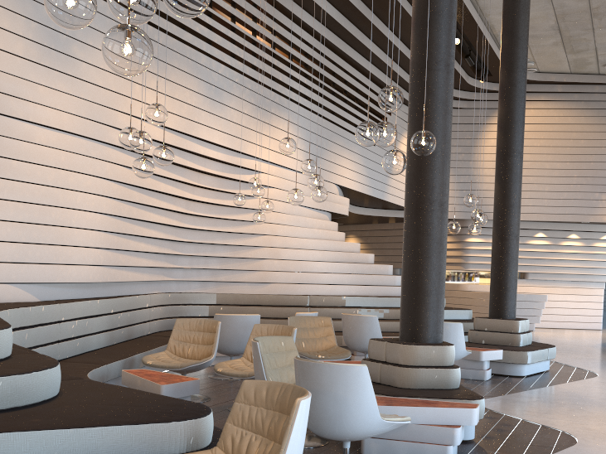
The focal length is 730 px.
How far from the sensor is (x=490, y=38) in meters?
14.9

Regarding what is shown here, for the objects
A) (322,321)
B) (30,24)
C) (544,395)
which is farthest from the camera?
(322,321)

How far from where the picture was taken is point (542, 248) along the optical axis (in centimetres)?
1846

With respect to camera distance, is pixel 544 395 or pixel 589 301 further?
pixel 589 301

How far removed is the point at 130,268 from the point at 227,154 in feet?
7.34

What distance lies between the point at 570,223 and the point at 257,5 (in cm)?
1074

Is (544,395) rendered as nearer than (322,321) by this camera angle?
Yes

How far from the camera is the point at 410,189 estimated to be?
243 inches

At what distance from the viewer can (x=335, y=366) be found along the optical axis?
13.5 ft

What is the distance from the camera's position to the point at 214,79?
9.61 metres

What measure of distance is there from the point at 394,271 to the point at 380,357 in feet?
49.4

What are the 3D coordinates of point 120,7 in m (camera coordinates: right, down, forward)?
(-0.60, -0.72, 2.54)

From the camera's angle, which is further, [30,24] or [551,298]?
[551,298]

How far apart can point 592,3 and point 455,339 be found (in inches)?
311

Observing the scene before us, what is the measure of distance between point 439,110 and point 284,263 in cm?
548

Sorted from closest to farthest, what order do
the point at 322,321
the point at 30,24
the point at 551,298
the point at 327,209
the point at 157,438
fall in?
1. the point at 157,438
2. the point at 30,24
3. the point at 322,321
4. the point at 327,209
5. the point at 551,298

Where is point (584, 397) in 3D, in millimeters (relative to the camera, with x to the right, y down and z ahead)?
(3082, 1860, 7761)

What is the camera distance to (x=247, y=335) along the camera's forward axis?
27.4ft

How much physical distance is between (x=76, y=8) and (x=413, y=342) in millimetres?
4242

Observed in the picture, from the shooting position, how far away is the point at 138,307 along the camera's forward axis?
906 cm

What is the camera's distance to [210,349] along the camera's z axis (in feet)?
23.0

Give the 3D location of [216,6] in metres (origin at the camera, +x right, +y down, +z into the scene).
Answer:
(-1.12, -2.86, 9.94)

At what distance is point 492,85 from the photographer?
17.7 m
